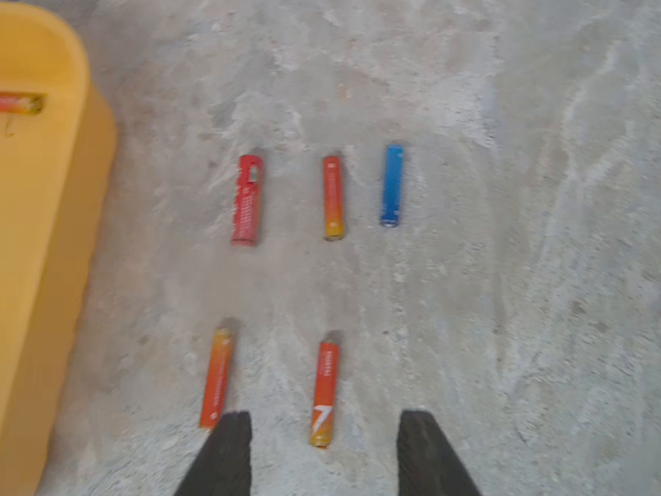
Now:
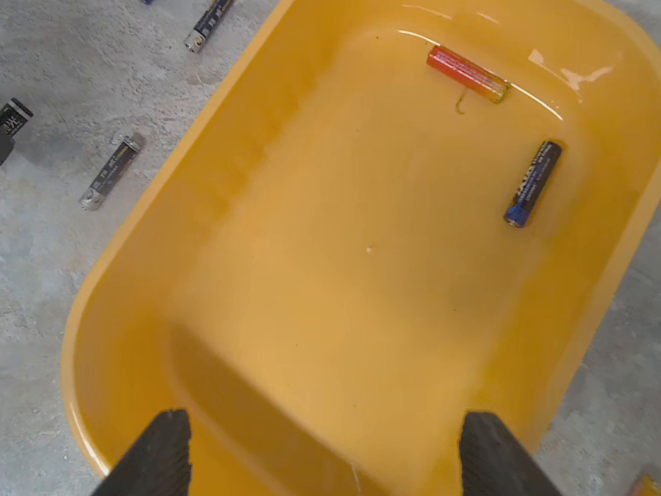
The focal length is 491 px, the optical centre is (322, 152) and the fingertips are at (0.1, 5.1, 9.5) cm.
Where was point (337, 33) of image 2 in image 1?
out of view
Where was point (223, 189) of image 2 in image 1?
out of view
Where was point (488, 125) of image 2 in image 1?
[35, 133]
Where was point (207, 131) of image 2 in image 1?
out of view
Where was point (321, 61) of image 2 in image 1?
out of view
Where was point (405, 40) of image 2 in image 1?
out of view
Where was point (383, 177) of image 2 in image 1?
out of view
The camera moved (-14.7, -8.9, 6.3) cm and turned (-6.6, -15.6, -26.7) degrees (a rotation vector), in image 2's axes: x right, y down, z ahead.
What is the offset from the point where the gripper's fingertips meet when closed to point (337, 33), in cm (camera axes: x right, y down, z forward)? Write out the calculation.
Match in image 1: out of view, so can't triangulate
Depth ≈ 26.9 cm
Right of the camera ≈ 0.8 cm
Down from the camera ≈ -6.0 cm
Offset = (right, down, depth) − fingertips = (0.8, -6.0, 26.9) − (0.1, 5.1, 9.5) = (0.7, -11.1, 17.4) cm
Between the fingers? no
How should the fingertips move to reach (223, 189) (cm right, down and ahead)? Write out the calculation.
Match in image 1: out of view, so can't triangulate
Depth ≈ 24.7 cm
Right of the camera ≈ -5.0 cm
Down from the camera ≈ 1.7 cm
Offset = (right, down, depth) − fingertips = (-5.0, 1.7, 24.7) − (0.1, 5.1, 9.5) = (-5.1, -3.4, 15.2) cm
Between the fingers? no
